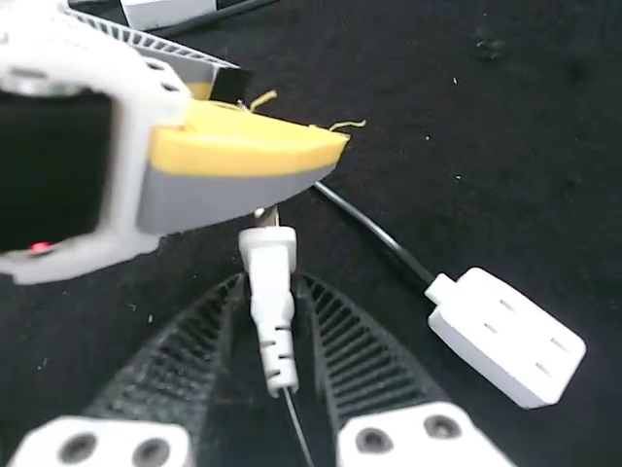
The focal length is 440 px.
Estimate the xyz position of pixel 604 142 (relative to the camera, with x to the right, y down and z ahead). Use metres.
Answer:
(0.149, -0.042, 0.220)

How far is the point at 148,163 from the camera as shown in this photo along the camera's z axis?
0.08 metres

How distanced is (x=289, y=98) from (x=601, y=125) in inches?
6.30

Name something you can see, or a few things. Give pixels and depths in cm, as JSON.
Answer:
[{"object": "white outlet socket", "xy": [506, 335], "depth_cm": 15.8}, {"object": "white two-prong plug", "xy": [270, 292], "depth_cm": 11.5}]

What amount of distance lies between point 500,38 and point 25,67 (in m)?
0.26

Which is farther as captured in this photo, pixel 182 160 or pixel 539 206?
pixel 539 206

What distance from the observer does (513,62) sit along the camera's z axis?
24.3 cm

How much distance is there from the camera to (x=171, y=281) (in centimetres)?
18.8

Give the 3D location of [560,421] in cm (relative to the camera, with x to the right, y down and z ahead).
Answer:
(9.5, 7.3, 16.5)

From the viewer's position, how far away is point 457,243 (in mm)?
196

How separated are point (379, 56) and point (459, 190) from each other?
3.59 inches

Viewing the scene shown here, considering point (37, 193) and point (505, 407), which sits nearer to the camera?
point (37, 193)

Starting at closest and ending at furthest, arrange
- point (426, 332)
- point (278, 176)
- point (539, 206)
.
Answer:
point (278, 176) < point (426, 332) < point (539, 206)

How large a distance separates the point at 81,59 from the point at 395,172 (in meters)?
0.17

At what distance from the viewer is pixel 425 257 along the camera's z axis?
0.633ft

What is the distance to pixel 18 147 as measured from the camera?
2.58 inches

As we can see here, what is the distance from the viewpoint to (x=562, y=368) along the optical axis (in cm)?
15.3

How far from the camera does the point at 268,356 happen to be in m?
0.11
